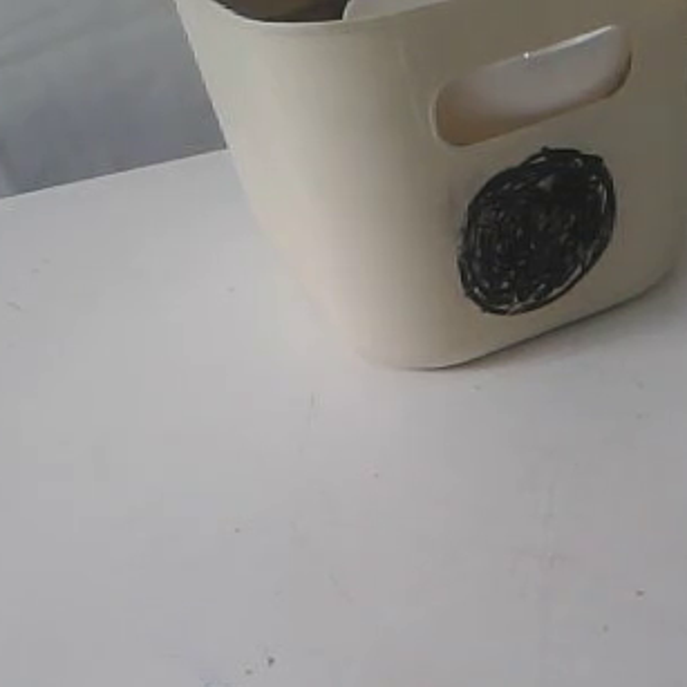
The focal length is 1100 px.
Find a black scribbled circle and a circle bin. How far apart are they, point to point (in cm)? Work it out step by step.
Black scribbled circle: pixel (538, 227), depth ≈ 43.0 cm
Circle bin: pixel (448, 238), depth ≈ 41.8 cm
Gap across the image ≈ 3.6 cm
Depth gap = 43.0 - 41.8 = 1.2 cm
Total distance = sqrt(gap across the image^2 + depth gap^2) = sqrt(3.6^2 + 1.2^2) = 3.8 cm
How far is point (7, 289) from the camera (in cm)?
60.3
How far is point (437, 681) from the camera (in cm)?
33.3
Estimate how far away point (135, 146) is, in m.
0.751
